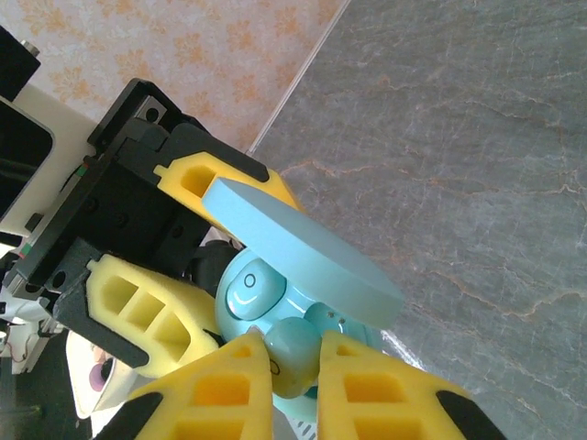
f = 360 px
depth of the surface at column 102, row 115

Approximately 57.5 cm

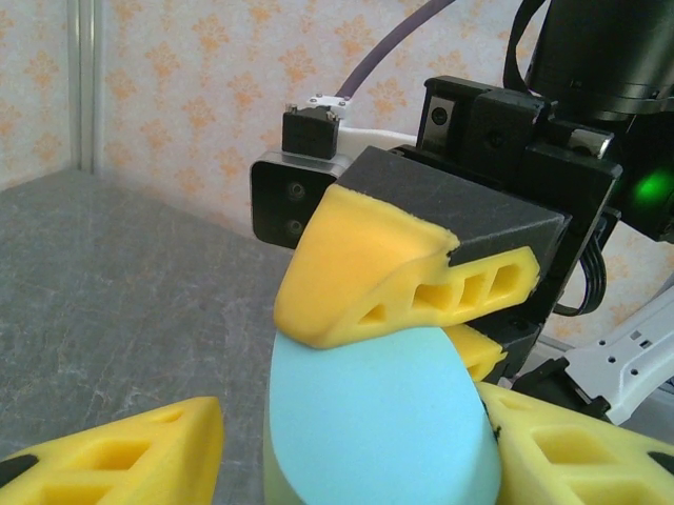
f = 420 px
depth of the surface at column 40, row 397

Approximately 37.5 cm

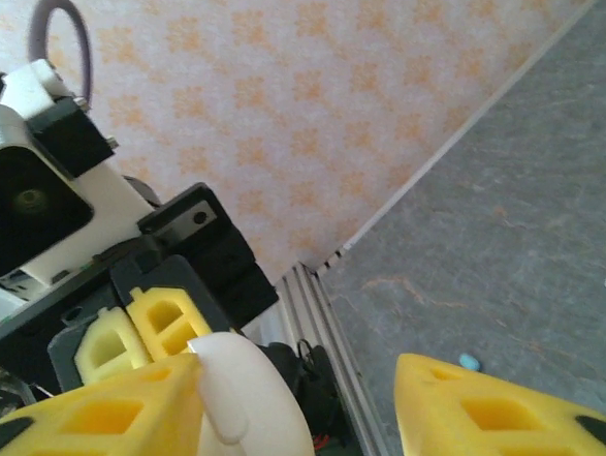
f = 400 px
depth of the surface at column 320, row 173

Approximately 72.0 cm

